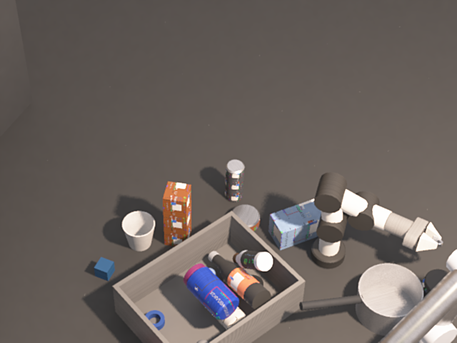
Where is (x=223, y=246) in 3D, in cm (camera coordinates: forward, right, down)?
(291.3, -1.5, 21.2)

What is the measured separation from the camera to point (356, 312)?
9.099 ft

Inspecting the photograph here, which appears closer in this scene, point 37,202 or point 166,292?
point 166,292

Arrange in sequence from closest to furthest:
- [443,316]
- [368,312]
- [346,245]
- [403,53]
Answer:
[443,316], [368,312], [346,245], [403,53]

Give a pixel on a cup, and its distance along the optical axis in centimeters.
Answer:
(138, 230), 293.0 centimeters

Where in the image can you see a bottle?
[253, 260]

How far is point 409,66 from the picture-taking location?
11.226 ft

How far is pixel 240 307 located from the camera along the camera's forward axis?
278.1 cm

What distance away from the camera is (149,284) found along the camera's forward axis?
277.3 centimetres

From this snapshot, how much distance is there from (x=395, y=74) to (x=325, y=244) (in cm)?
81.6

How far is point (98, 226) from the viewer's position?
9.700 feet

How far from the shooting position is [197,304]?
278.4 centimetres

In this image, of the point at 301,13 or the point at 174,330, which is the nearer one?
the point at 174,330

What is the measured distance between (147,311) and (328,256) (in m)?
0.520

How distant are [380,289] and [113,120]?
0.997 m

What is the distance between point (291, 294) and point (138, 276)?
15.86 inches

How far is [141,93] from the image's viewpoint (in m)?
3.313

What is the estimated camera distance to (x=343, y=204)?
271.1 centimetres

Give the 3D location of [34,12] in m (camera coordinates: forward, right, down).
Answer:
(3.561, -0.666, -0.546)
